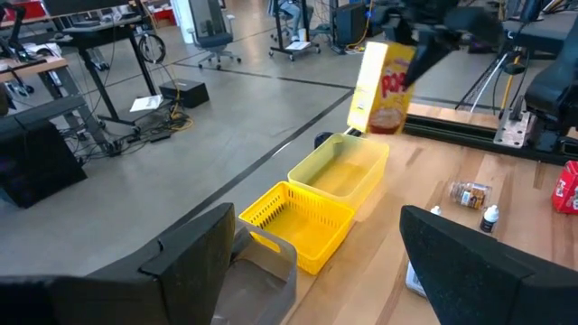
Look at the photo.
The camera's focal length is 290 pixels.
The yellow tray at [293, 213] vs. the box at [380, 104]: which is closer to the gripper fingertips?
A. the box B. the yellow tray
A
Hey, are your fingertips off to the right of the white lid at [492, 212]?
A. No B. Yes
A
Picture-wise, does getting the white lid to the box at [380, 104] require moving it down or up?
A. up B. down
A
